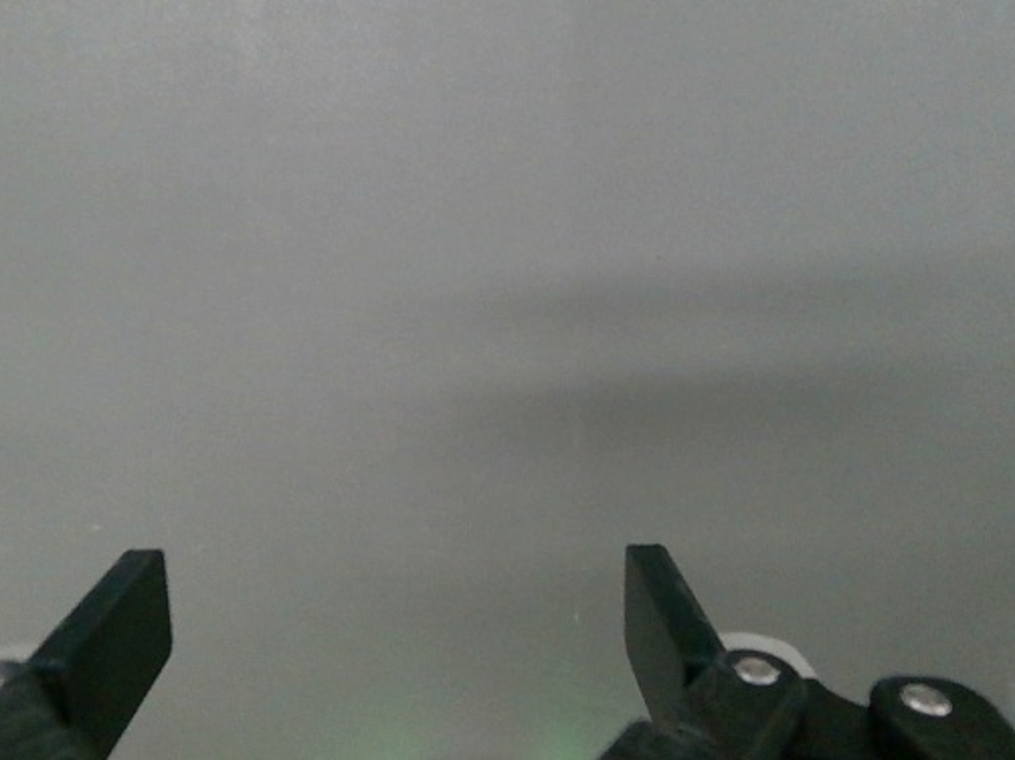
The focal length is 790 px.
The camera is 552 millimeters above the work surface.
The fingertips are 407 millimeters off the work surface.
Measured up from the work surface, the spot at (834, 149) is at 0 millimeters.
